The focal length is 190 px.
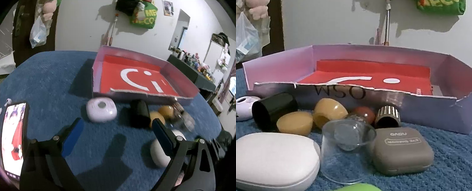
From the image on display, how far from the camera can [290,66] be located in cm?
36.0

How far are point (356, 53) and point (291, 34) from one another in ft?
3.905

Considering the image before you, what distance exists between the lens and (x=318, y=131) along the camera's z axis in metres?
0.189

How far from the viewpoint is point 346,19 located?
51.38 inches

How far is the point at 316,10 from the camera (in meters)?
1.322

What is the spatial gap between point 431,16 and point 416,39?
209mm

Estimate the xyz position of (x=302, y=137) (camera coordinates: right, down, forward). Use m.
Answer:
(-0.039, 0.031, 0.137)

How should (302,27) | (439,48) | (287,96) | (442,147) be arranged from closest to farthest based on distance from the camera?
(442,147) → (287,96) → (439,48) → (302,27)

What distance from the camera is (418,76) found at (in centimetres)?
39.3

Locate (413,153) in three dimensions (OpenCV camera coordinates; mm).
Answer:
(44, 40, 130)

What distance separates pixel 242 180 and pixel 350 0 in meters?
1.365

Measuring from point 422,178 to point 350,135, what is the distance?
0.212ft

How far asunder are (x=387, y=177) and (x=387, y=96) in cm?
9.4

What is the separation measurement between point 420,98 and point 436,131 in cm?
4.1

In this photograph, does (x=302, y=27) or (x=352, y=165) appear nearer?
(x=352, y=165)

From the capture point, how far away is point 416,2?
105.9 cm

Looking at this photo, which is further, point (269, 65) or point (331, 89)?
point (269, 65)

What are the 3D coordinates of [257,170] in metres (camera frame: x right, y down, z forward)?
(-0.063, 0.047, 0.106)

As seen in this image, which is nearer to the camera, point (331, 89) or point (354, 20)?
point (331, 89)

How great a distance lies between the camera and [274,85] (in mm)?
231

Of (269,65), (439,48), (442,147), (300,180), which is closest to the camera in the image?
(300,180)

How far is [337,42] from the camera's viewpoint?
138.1 centimetres

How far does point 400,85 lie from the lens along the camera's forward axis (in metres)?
0.347
